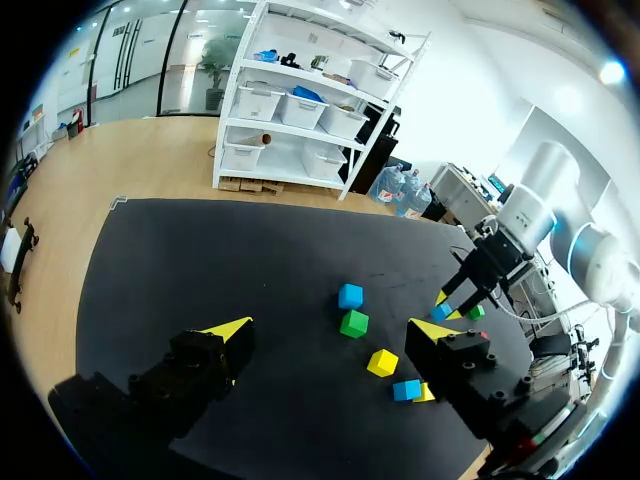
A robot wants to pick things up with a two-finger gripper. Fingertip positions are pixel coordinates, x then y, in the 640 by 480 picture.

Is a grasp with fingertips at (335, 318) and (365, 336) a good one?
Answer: Yes

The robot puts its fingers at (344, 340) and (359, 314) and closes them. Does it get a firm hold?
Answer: Yes

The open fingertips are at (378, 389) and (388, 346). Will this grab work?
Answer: Yes

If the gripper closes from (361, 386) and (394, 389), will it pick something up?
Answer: No

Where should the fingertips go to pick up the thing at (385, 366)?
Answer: [[360, 358], [396, 372]]

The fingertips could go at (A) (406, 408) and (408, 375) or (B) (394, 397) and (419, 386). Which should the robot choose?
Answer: A

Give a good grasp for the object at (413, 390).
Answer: [[400, 377], [404, 405]]

